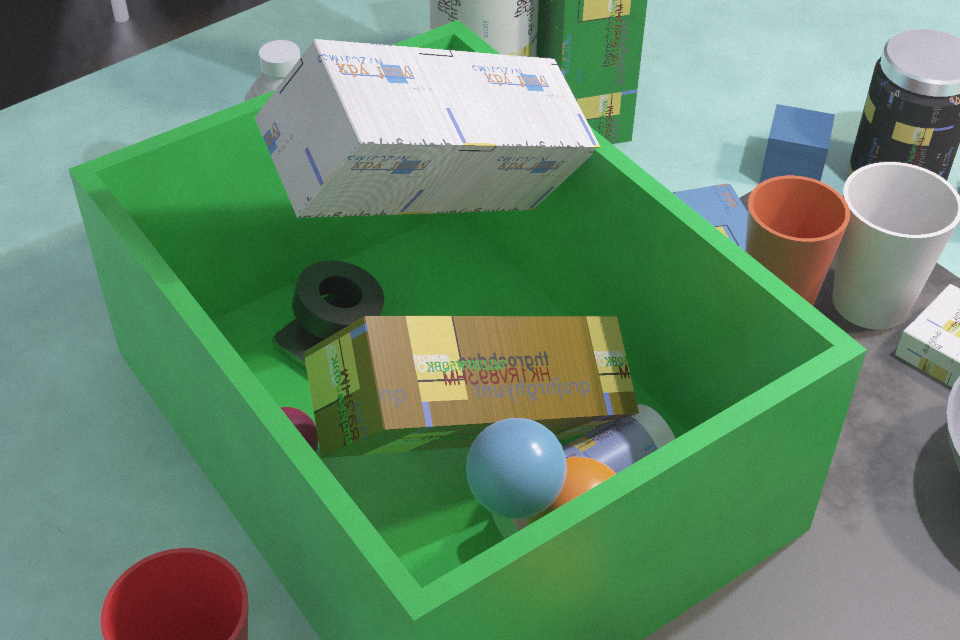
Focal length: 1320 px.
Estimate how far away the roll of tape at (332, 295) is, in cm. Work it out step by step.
Actual size ≈ 6.6 cm
Opposite edges: (293, 312), (373, 278)
Apparent size = sqrt((373 - 293)^2 + (312 - 278)^2) = 87 px
Depth = focal length * actual size / apparent size = 1320 * 6.6 / 87 = 100.1 cm
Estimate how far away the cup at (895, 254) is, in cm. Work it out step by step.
Actual size ≈ 12.1 cm
Opposite edges: (888, 328), (905, 163)
Apparent size = sqrt((905 - 888)^2 + (328 - 163)^2) = 166 px
Depth = focal length * actual size / apparent size = 1320 * 12.1 / 166 = 96.2 cm
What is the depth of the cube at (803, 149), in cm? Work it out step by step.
Actual size ≈ 4.7 cm
Opposite edges: (768, 143), (826, 154)
Apparent size = sqrt((826 - 768)^2 + (154 - 143)^2) = 59 px
Depth = focal length * actual size / apparent size = 1320 * 4.7 / 59 = 105.2 cm
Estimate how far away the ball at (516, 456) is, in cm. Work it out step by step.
Actual size ≈ 5.5 cm
Opposite edges: (516, 418), (516, 518)
Apparent size = 518 - 418 = 100 px
Depth = focal length * actual size / apparent size = 1320 * 5.5 / 100 = 72.6 cm
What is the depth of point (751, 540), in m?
0.803
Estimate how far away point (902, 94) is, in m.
1.005
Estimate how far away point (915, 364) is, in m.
0.951
